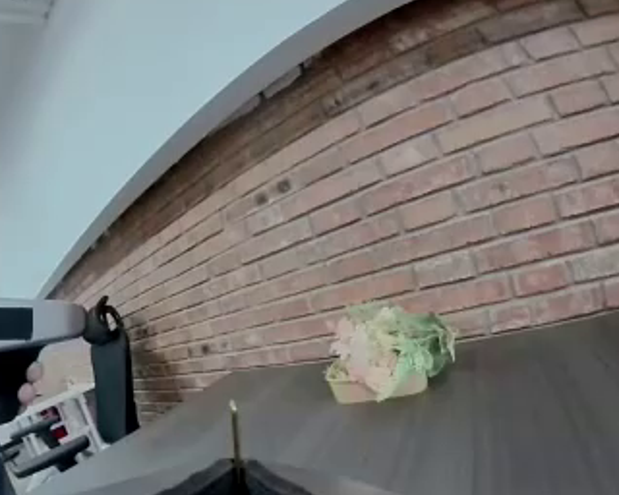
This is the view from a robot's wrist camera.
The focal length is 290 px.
> Please tell me the depth of pixel (105, 318) as seen from the camera.
897 millimetres
> Would you say pixel (291, 408) sits under 290 millimetres away from the camera?
No
> How far does pixel (434, 466) lie from the point of view of this shot?
243 millimetres
